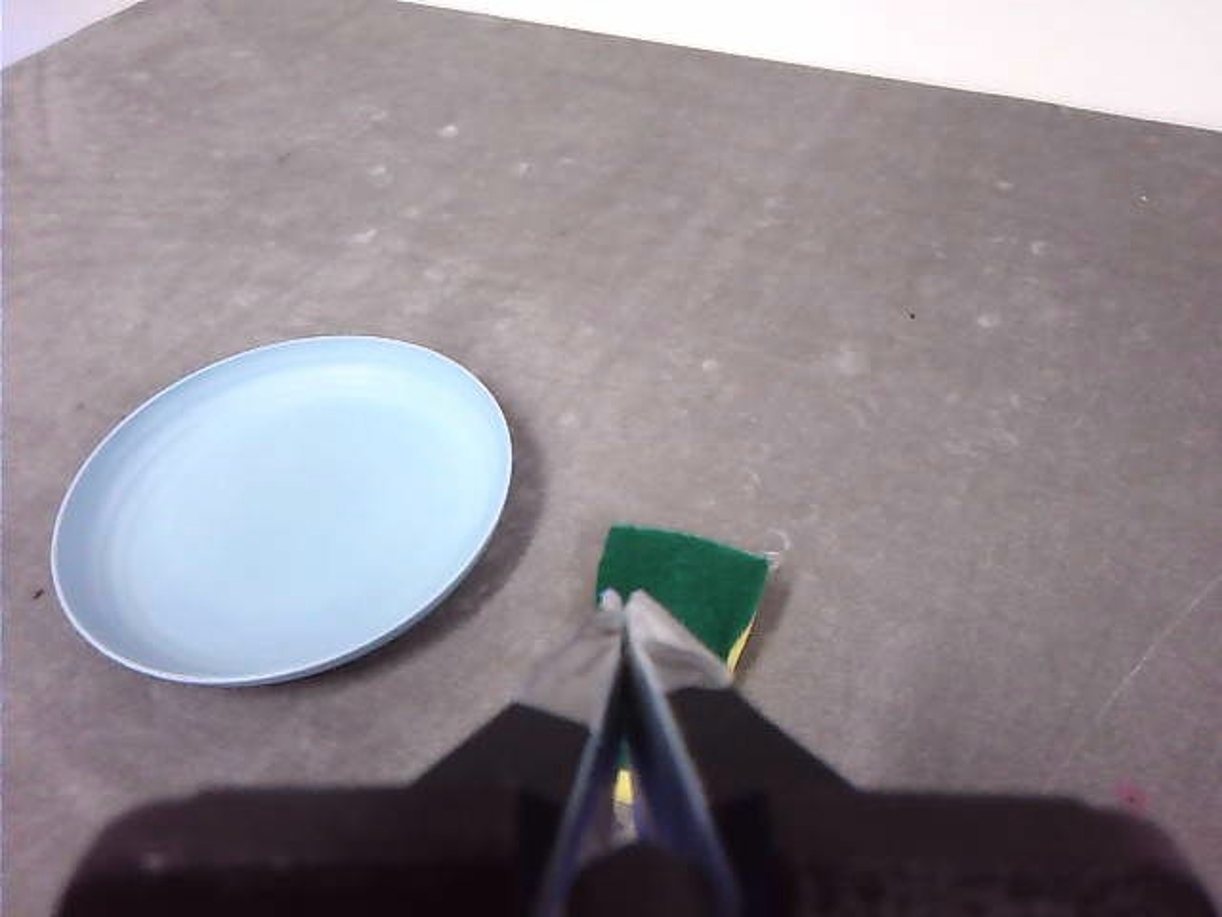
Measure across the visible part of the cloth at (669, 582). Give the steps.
True size ≈ 6.6 cm
Edges: (600, 558), (756, 614)
Size in the image = sqrt((756 - 600)^2 + (614 - 558)^2) = 166 px
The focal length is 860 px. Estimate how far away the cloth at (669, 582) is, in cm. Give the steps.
Depth = focal length * true size / size in the image = 860 * 6.6 / 166 = 34.2 cm
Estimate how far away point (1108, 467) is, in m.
0.414
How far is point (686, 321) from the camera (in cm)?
49.9
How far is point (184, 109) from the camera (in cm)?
69.2
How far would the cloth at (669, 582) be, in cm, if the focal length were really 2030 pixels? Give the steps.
Depth = focal length * true size / size in the image = 2030 * 6.6 / 166 = 80.7 cm
